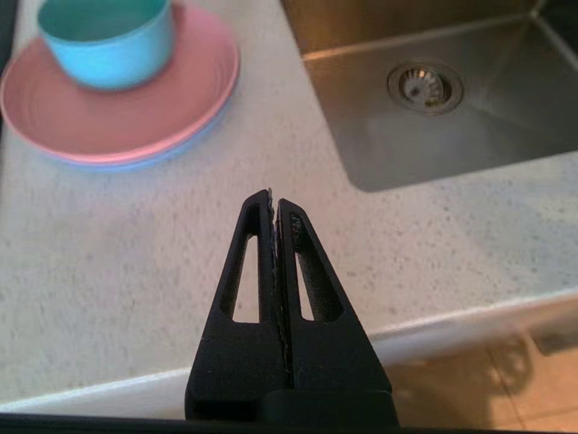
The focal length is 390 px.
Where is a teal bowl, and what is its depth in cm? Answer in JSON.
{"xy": [90, 26], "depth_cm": 36.8}
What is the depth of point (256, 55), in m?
0.384
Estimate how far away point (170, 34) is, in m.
0.342
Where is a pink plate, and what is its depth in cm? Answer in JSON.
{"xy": [99, 127], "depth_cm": 35.8}
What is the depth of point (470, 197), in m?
0.287
